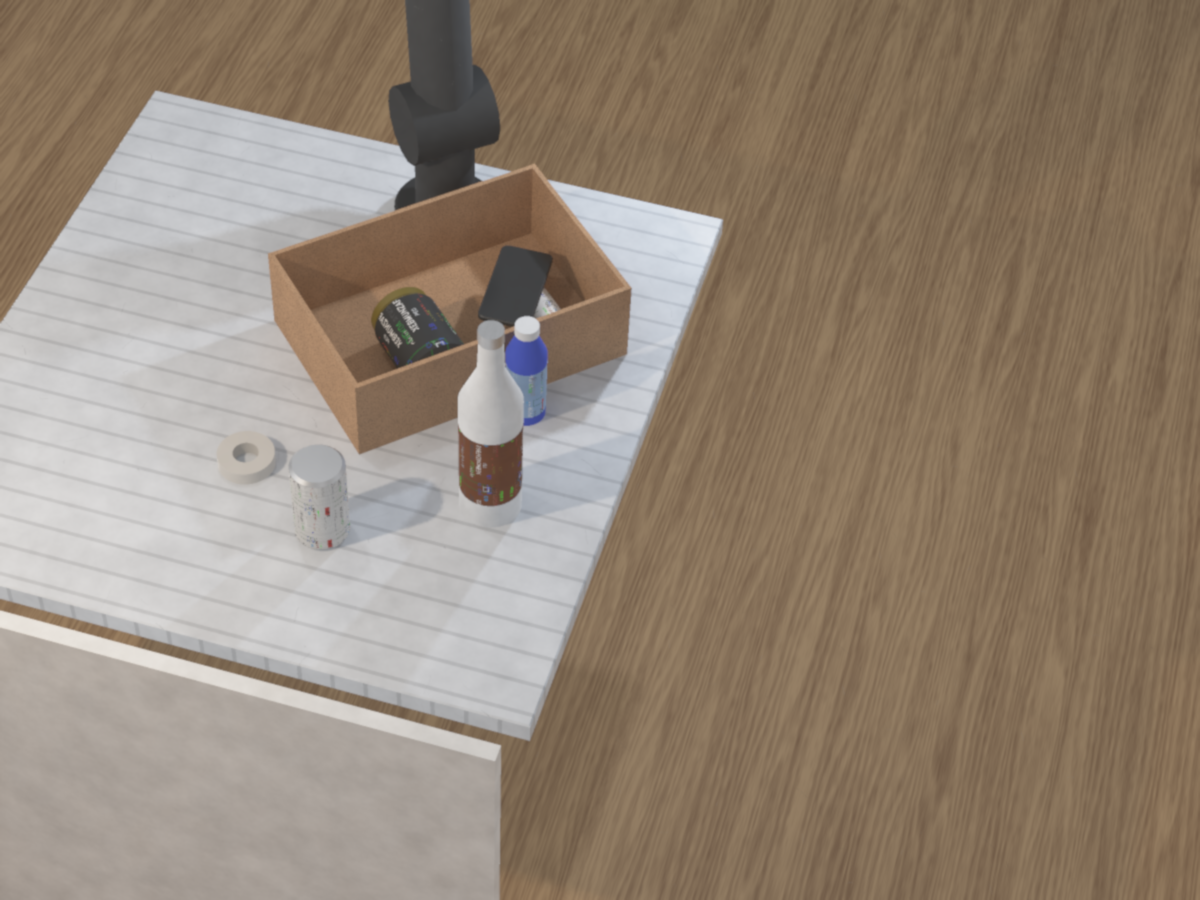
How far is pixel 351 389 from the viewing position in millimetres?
2722

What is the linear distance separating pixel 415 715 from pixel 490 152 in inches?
51.72

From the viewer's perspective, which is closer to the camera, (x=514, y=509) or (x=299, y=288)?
(x=514, y=509)

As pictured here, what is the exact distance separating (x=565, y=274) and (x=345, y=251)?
298 mm

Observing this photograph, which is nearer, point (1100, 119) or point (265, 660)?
point (265, 660)

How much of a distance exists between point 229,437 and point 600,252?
521mm

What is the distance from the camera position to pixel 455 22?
2.804m

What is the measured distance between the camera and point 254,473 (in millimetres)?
2746

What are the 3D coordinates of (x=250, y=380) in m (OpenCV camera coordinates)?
(-0.443, -0.088, 2.871)

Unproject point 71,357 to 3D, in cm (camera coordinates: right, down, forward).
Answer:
(-67.3, -11.8, 288.5)

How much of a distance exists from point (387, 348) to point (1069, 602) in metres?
1.386

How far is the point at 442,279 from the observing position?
300.0 centimetres

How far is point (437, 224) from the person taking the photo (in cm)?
296.2

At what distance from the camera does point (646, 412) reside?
2.861 meters

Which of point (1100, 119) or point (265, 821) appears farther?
point (1100, 119)

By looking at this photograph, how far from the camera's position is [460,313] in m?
2.960

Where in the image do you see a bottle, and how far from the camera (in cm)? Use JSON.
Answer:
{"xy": [529, 368], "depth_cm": 276.0}

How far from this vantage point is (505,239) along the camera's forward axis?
3.048 metres
